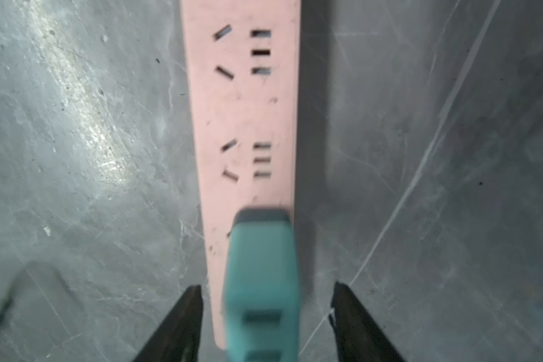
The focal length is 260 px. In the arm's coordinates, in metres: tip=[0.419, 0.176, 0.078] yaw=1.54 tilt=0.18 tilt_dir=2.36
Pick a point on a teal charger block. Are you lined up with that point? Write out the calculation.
Teal charger block: at (260, 288)
Going straight down, the gripper lands at: (261, 300)
Error right in the image ≈ 0.000 m
Error up in the image ≈ 0.005 m
Image right, in the arm's axes = (cos(yaw), sin(yaw)) = (cos(1.54), sin(1.54)) = (0.031, 1.000)
Image up, in the arm's axes = (-sin(yaw), cos(yaw)) = (-1.000, 0.031)
Move = error right × image right + error up × image up = 0.000 × (0.031, 1.000) + 0.005 × (-1.000, 0.031) = (-0.005, 0.000) m
New position = tip + move = (0.419, 0.176) + (-0.005, 0.000) = (0.414, 0.176) m
Length of the move = √((-0.005)² + 0.000²) = 0.005 m
Lined up (within 0.02 m)? 0.005 < 0.02, so yes
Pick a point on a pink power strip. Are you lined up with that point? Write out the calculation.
Pink power strip: at (239, 66)
Going straight down, the gripper lands at: (261, 300)
Error right in the image ≈ -0.005 m
Error up in the image ≈ 0.075 m
Image right, in the arm's axes = (cos(yaw), sin(yaw)) = (cos(1.54), sin(1.54)) = (0.031, 1.000)
Image up, in the arm's axes = (-sin(yaw), cos(yaw)) = (-1.000, 0.031)
Move = error right × image right + error up × image up = -0.005 × (0.031, 1.000) + 0.075 × (-1.000, 0.031) = (-0.075, -0.003) m
New position = tip + move = (0.419, 0.176) + (-0.075, -0.003) = (0.344, 0.173) m
Length of the move = √((-0.075)² + (-0.003)²) = 0.075 m
Lined up (within 0.02 m)? 0.075 ≥ 0.02, so no
